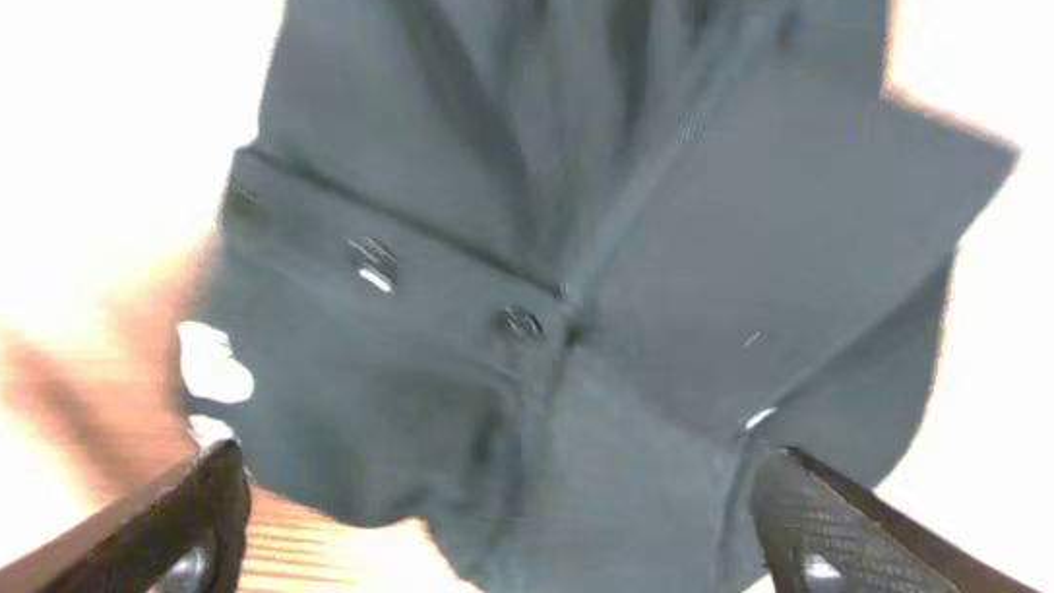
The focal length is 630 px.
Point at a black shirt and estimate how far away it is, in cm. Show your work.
Pixel: (560, 227)
Opposite edges: (235, 158), (936, 347)
Apparent span = √((936 − 235)² + (347 − 158)²) = 726 px
Actual span ≈ 23.4 cm
Distance = focal length × actual span ÷ apparent span = 630 × 23.4 ÷ 726 = 20.3 cm
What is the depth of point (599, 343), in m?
0.202
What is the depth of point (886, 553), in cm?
6.4
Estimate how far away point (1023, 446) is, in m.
0.180
